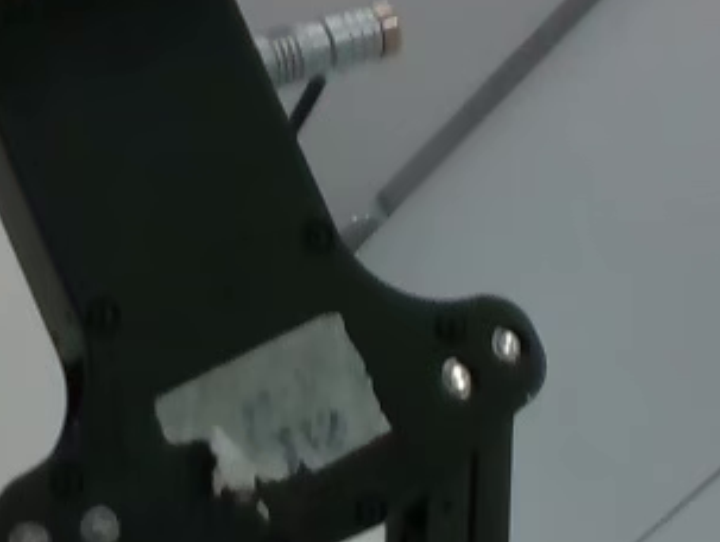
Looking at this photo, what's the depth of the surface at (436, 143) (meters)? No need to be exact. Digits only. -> 1.20
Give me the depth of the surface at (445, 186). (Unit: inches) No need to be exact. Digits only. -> 47
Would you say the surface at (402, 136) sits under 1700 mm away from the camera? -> yes
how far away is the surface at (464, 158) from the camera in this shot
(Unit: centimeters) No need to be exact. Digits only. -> 119
